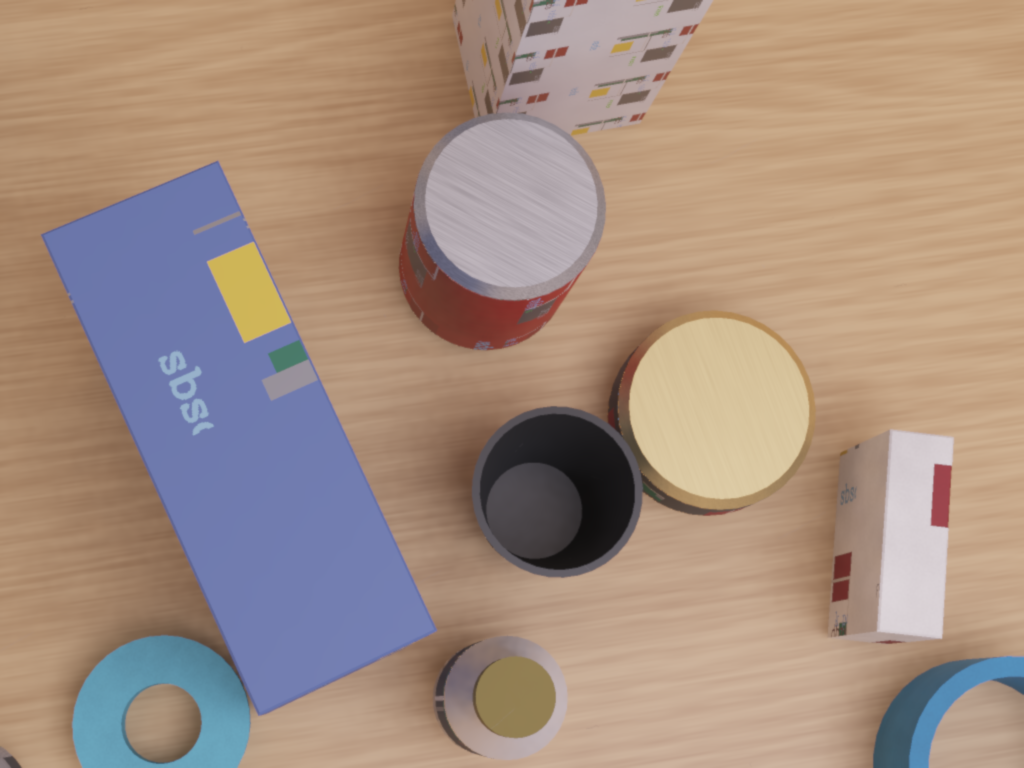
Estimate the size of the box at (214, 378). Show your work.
Physical span: about 17.0 cm
Edges: (132, 196), (348, 674)
Apparent span = sqrt((348 - 132)^2 + (674 - 196)^2) = 525 px
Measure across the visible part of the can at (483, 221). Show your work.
Physical span: about 7.1 cm
Edges: (417, 178), (574, 282)
Apparent span = sqrt((574 - 417)^2 + (282 - 178)^2) = 188 px
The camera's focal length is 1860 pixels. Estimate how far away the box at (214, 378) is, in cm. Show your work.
Depth = focal length * physical span / apparent span = 1860 * 17.0 / 525 = 60.2 cm
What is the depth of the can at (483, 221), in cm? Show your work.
Depth = focal length * physical span / apparent span = 1860 * 7.1 / 188 = 70.2 cm
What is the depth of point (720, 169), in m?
0.836
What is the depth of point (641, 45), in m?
0.724
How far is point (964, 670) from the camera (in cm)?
76.1
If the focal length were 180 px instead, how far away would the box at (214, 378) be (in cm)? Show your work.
Depth = focal length * physical span / apparent span = 180 * 17.0 / 525 = 5.8 cm
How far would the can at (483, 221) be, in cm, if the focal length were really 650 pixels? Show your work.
Depth = focal length * physical span / apparent span = 650 * 7.1 / 188 = 24.5 cm
